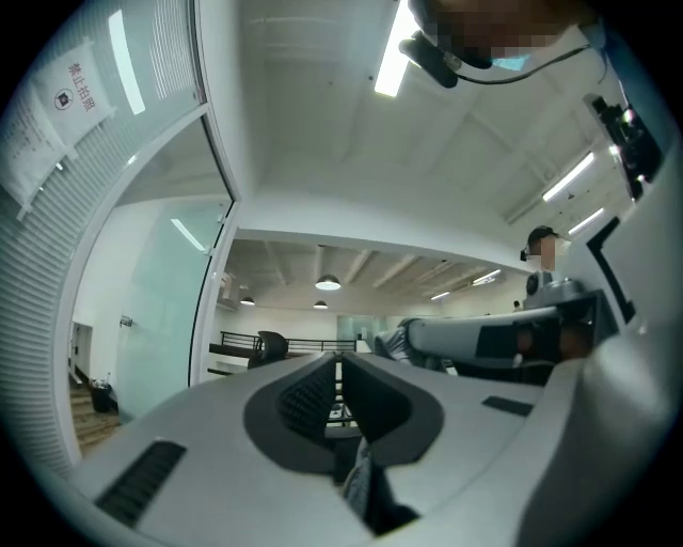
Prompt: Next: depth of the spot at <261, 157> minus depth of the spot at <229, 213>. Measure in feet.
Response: about 1.2 feet

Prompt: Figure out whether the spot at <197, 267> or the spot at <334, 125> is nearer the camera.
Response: the spot at <197, 267>

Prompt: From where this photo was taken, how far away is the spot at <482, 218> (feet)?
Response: about 8.2 feet

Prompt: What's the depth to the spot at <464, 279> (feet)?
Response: about 18.3 feet

